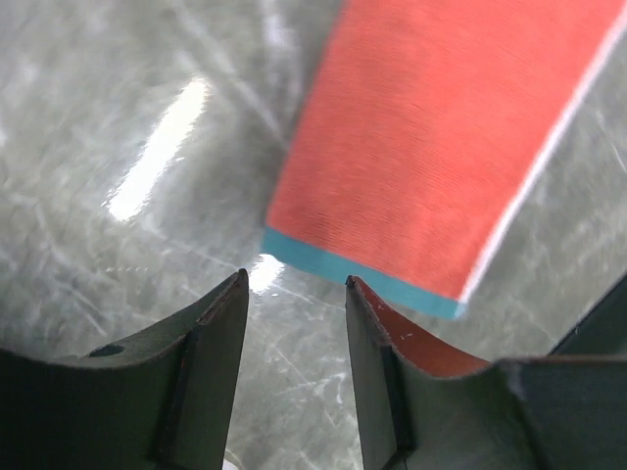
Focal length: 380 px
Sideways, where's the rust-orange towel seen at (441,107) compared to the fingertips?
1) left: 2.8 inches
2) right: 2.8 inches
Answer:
2) right: 2.8 inches
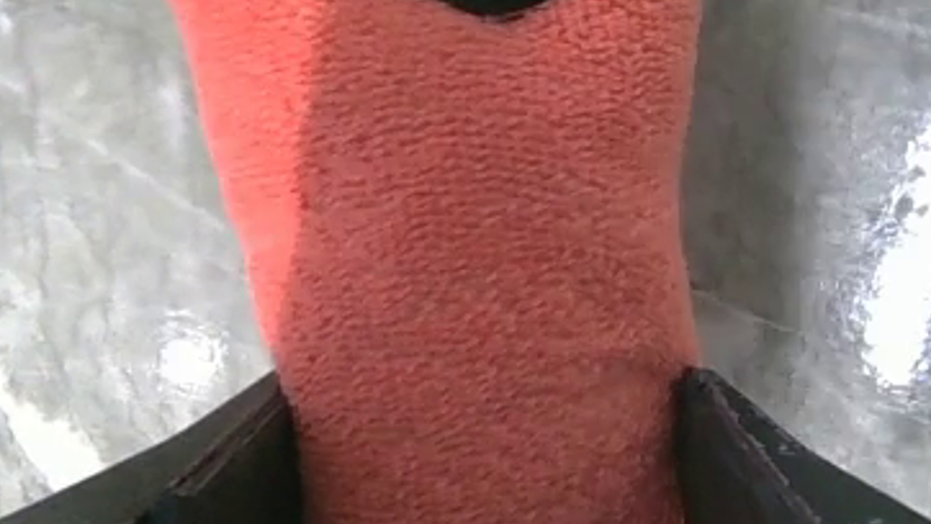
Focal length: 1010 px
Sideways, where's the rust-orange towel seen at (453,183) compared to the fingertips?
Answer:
Left: 0.2 inches.
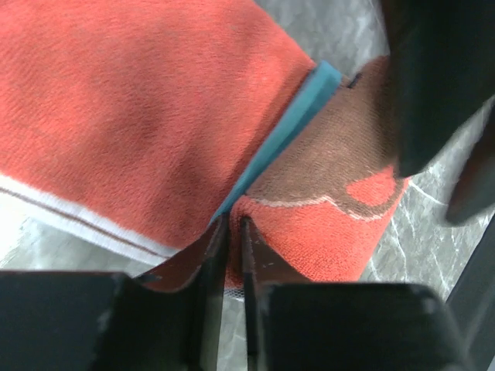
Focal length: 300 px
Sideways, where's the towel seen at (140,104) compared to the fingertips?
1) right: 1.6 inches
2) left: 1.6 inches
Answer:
2) left: 1.6 inches
